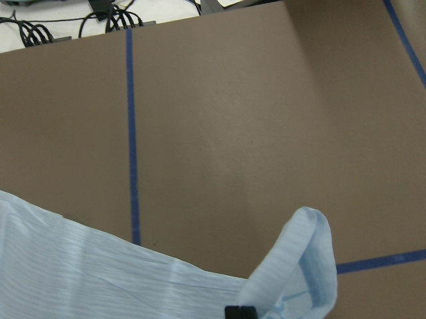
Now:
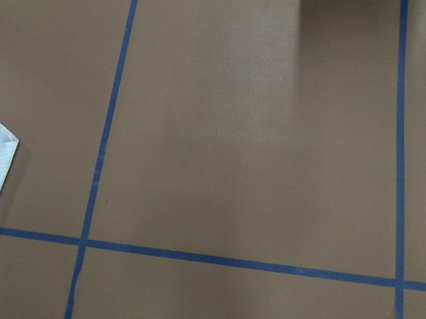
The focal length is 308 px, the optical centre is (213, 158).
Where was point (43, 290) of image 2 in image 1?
out of view
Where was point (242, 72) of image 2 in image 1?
[256, 77]
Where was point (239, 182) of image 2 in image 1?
[294, 180]
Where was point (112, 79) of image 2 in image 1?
[126, 117]
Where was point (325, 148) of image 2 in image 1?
[367, 123]
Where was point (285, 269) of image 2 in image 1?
[382, 259]
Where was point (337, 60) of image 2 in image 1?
[343, 45]
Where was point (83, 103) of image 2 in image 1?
[100, 148]
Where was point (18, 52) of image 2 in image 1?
[17, 118]
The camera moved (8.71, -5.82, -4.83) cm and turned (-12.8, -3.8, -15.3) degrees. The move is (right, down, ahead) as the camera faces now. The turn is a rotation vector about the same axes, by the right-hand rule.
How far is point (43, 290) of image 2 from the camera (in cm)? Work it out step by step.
Match in image 1: out of view, so can't triangulate
Depth ≈ 39.7 cm
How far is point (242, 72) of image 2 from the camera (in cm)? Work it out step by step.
Match in image 1: (256, 77)
Lens distortion: small
With the camera's turn undone = (256, 77) rotated by (12.8, 3.8, 15.3) degrees = (313, 16)
Disparity in x = 313 − 242 = 71 px
Pixels from centre = 313 − 213 = 100 px
Depth = (focal length × move right − pixels from centre × move ahead) / disparity = (308 × 8.71 − 100 × (-4.83)) / 71 = (2682.68 − (-483)) / 71 = 3165.68 / 71 = 44.6 cm
